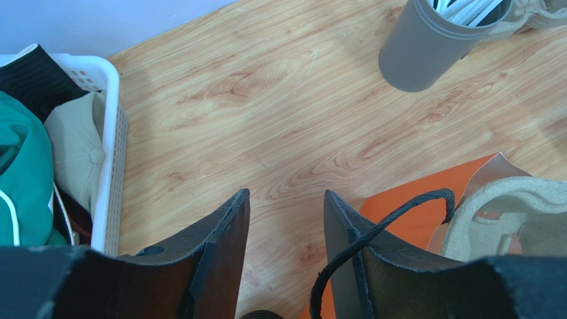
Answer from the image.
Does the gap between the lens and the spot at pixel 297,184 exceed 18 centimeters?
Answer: Yes
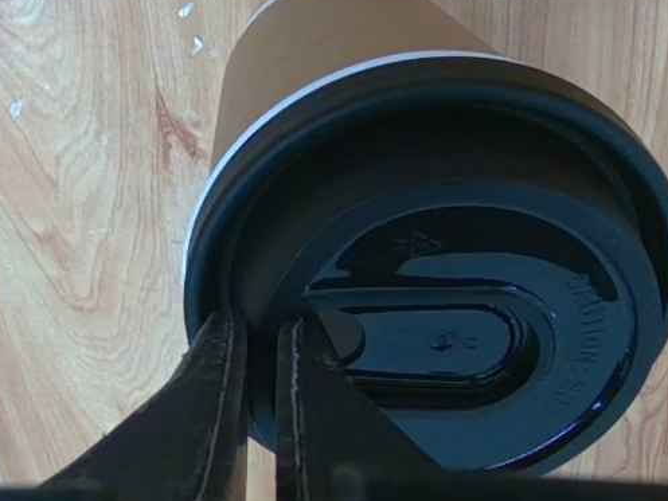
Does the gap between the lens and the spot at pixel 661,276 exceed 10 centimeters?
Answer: Yes
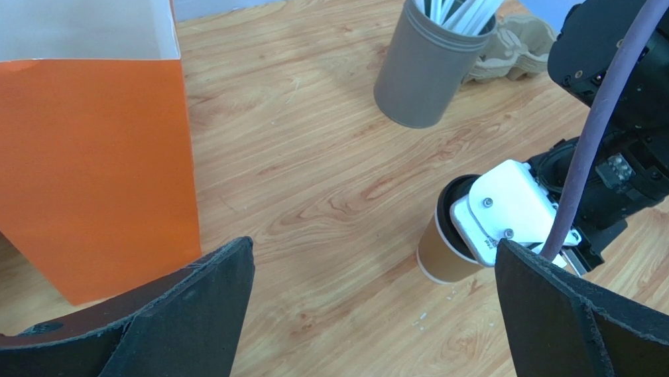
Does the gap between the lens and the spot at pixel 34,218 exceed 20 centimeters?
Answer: Yes
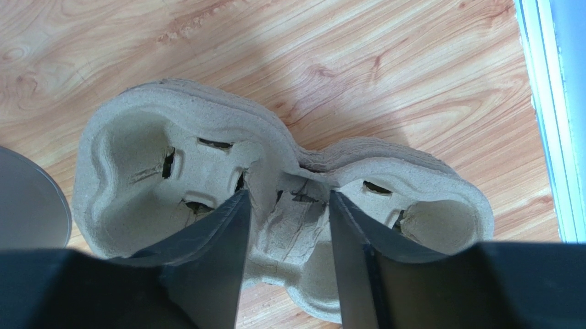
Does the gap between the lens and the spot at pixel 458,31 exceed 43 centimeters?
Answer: No
